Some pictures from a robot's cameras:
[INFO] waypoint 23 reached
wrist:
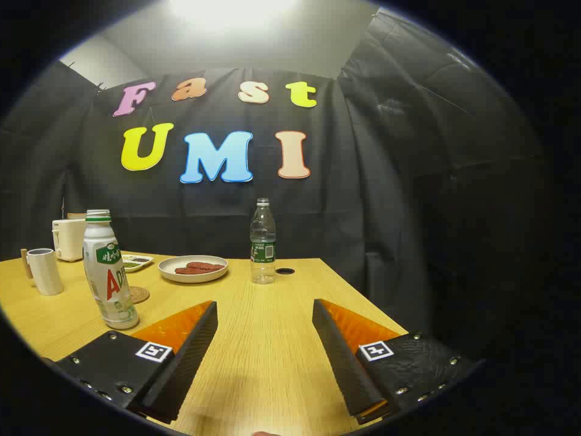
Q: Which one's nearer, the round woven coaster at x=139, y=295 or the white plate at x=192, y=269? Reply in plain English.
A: The round woven coaster is closer to the camera.
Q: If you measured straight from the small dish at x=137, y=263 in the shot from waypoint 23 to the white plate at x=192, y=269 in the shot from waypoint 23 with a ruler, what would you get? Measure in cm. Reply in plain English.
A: roughly 20.2 cm
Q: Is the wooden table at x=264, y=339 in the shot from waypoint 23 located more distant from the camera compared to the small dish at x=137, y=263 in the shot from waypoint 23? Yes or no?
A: No
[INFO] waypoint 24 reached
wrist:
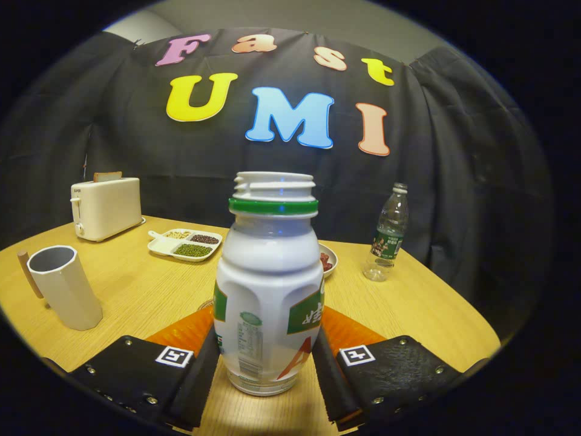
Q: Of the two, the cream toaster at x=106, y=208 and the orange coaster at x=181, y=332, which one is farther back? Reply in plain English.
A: The cream toaster is further.
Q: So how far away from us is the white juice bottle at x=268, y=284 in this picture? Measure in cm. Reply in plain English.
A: Roughly 7.2 cm from the viewpoint.
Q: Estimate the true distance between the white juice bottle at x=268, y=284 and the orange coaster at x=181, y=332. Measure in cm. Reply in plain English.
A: That's roughly 6.7 cm.
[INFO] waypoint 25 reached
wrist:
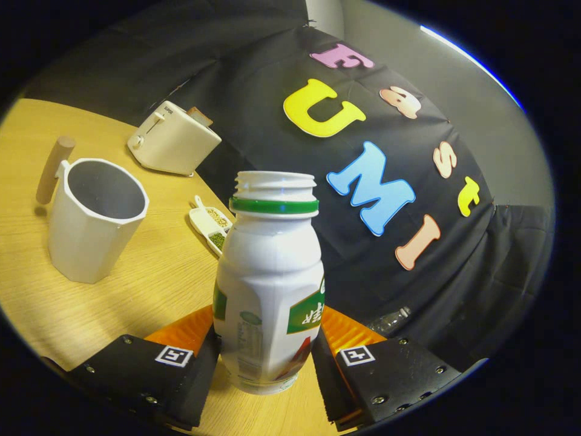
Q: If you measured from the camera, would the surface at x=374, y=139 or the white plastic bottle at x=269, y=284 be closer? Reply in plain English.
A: The white plastic bottle at x=269, y=284.
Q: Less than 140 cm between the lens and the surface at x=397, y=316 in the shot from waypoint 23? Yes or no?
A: Yes
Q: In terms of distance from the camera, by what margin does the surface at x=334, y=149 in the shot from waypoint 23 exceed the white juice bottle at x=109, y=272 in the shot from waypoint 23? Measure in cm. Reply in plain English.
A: by 76.9 cm
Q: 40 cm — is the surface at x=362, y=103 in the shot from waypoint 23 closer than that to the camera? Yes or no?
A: No
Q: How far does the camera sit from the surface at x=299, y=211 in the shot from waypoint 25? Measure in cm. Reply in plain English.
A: The surface at x=299, y=211 in the shot from waypoint 25 sits about 7.7 cm away.
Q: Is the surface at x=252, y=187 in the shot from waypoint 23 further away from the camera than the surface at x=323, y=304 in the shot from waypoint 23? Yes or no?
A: Yes
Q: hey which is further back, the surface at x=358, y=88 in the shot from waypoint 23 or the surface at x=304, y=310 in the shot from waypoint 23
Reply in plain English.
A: Probably the surface at x=358, y=88 in the shot from waypoint 23.
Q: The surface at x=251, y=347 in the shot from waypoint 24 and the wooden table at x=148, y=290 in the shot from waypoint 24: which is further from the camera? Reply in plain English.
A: I'd go with the wooden table at x=148, y=290 in the shot from waypoint 24.
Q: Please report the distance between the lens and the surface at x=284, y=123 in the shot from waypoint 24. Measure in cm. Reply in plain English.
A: Around 70.1 cm.
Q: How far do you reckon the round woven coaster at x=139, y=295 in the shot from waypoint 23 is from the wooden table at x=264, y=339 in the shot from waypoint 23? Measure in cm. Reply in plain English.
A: It comes to 28.4 cm.
